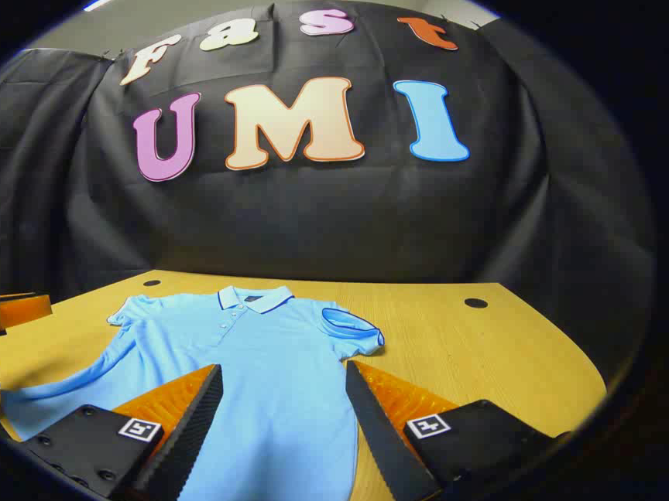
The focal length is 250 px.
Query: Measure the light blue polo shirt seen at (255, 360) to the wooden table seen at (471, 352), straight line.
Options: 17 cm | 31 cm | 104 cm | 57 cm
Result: 31 cm
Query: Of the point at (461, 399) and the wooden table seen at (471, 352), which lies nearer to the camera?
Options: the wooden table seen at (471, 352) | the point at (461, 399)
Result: the point at (461, 399)
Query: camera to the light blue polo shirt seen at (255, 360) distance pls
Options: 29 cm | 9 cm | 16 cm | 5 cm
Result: 29 cm
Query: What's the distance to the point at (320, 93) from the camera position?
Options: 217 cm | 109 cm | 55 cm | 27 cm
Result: 55 cm
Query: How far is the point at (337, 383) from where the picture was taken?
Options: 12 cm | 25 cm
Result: 25 cm
